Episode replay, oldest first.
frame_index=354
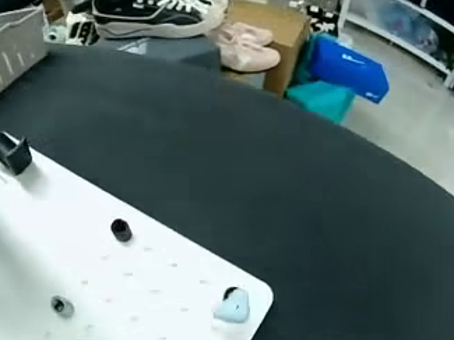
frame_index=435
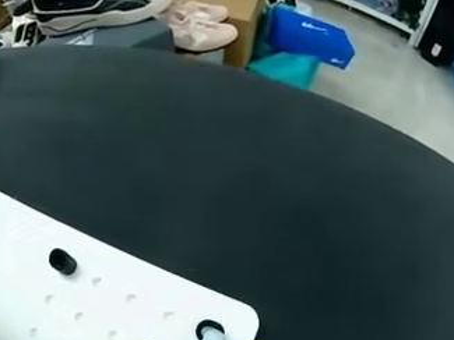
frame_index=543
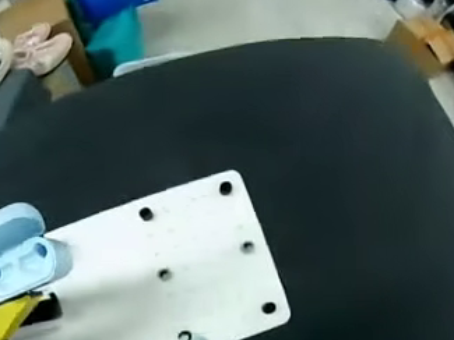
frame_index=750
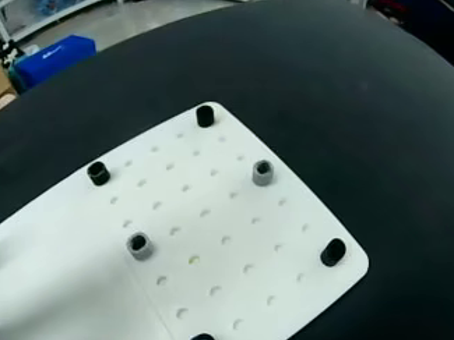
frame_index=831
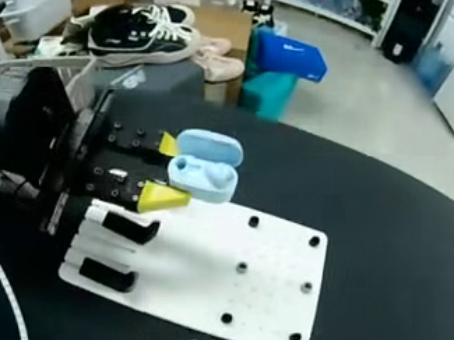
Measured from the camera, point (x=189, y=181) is 207 millimeters away.
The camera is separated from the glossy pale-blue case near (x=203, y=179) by 208 millimeters.
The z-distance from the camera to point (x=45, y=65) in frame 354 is 339 millimeters.
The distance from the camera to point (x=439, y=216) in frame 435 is 179 millimeters.
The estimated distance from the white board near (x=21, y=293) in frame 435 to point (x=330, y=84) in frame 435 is 1701 millimeters.
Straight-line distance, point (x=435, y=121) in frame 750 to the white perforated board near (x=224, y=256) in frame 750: 244 millimeters.
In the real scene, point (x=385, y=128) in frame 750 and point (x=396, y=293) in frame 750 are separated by 135 millimeters, point to point.
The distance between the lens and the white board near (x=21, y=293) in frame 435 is 116 millimeters.
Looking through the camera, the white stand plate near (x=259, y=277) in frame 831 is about 315 millimeters away.
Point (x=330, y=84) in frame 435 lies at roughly 1563 millimeters from the camera.
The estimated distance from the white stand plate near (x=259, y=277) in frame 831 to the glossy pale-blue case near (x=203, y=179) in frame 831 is 165 millimeters.
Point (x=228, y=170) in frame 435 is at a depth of 180 millimeters.
